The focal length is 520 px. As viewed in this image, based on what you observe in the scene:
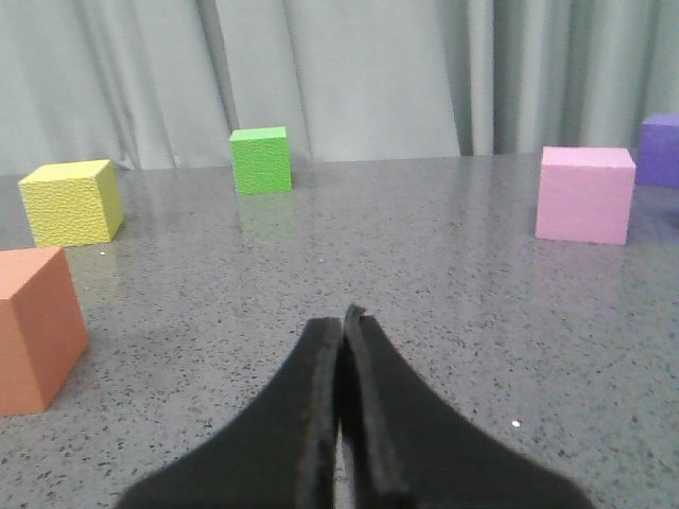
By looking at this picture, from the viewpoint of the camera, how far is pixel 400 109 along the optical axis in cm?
66.8

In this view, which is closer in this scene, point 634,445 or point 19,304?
point 634,445

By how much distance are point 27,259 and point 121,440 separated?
0.363 ft

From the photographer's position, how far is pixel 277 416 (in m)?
0.076

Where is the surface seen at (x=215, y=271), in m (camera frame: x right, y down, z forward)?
(-0.093, 0.031, 0.389)

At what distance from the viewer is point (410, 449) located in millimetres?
66

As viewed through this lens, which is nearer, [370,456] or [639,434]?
[370,456]

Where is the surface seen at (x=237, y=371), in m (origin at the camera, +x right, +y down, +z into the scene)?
(-0.054, 0.074, 0.274)

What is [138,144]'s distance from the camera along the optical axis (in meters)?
0.705

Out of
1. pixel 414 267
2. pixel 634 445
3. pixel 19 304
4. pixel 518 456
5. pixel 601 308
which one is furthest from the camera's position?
pixel 414 267

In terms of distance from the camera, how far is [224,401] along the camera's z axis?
0.827 feet

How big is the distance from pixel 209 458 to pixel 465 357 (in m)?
0.227

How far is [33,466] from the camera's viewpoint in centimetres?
22.1

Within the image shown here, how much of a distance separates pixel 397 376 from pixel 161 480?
0.140 ft

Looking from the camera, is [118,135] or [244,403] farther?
[118,135]

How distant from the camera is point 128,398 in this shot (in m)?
0.260

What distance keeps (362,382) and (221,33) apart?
646 mm

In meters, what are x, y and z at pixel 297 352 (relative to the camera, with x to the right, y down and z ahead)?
(-0.008, 0.024, 0.101)

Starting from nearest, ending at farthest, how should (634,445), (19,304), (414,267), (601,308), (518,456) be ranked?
(518,456) → (634,445) → (19,304) → (601,308) → (414,267)

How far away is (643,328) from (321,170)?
43.2 centimetres

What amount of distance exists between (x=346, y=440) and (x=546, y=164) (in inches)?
13.25

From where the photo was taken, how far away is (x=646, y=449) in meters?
0.210

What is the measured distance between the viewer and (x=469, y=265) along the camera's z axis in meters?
0.375
